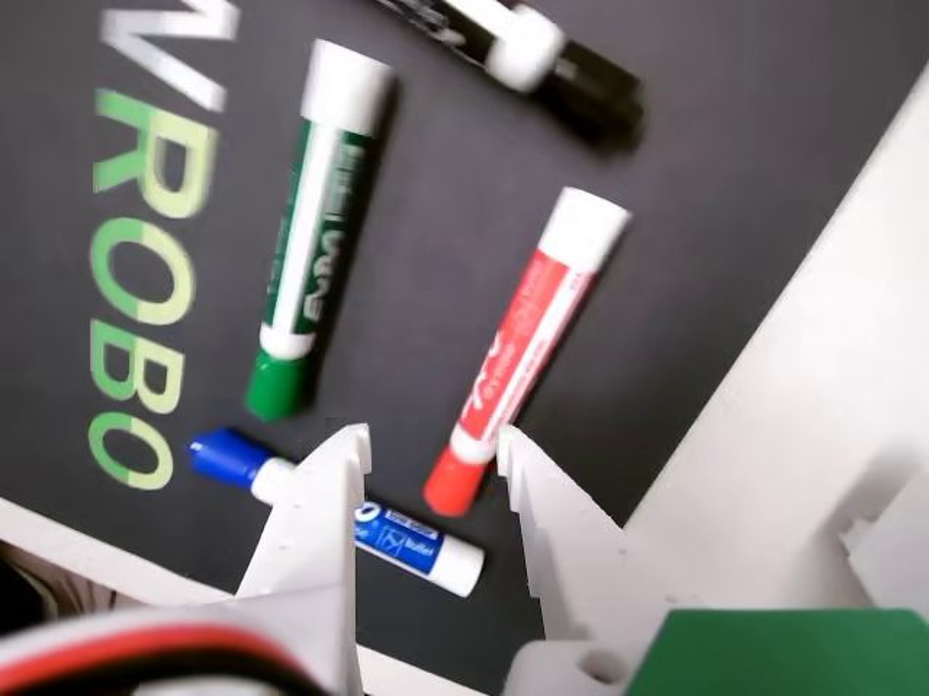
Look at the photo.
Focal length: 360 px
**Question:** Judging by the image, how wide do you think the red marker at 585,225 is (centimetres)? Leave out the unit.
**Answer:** 1.9

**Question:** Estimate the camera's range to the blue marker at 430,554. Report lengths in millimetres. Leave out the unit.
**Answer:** 161

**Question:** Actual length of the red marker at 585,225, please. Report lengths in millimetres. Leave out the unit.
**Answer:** 131

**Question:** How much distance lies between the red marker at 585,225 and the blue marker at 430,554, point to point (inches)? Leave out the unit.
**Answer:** 5.9

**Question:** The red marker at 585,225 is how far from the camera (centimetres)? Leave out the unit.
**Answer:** 10.5

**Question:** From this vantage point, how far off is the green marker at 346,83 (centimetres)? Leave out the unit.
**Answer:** 10.3

